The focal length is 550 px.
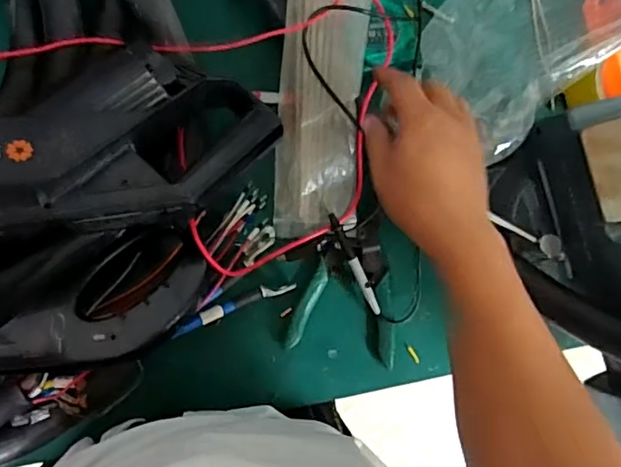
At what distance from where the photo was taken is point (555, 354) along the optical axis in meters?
0.339

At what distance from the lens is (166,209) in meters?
0.404

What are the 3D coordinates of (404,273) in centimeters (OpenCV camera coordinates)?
(8.8, 3.8, 52.1)

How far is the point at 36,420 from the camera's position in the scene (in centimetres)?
43.1

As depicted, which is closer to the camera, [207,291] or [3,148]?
[3,148]

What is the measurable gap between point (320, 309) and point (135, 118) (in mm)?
238

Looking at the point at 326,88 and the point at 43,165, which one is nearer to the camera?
the point at 43,165

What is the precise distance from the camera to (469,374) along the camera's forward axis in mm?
353

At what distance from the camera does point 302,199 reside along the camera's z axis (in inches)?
19.68

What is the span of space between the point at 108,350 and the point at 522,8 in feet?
1.595

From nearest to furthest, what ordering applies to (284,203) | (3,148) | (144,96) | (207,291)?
(3,148) < (144,96) < (207,291) < (284,203)

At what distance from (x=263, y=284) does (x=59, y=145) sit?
0.695 feet

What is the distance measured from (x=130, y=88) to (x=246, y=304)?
0.206 meters

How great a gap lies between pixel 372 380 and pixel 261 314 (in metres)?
0.123

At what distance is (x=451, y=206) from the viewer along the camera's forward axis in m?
0.348

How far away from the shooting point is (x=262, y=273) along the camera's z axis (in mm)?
493

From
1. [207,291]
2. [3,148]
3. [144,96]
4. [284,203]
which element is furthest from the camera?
[284,203]

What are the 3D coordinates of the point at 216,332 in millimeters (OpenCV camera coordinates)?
(-86, 90, 491)

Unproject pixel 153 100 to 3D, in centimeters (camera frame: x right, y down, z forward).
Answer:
(-11.6, -9.7, 39.8)

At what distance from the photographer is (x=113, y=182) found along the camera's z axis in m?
0.378

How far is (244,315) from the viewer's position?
1.632 ft

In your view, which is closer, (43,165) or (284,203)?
(43,165)

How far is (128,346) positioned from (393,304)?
24.5cm
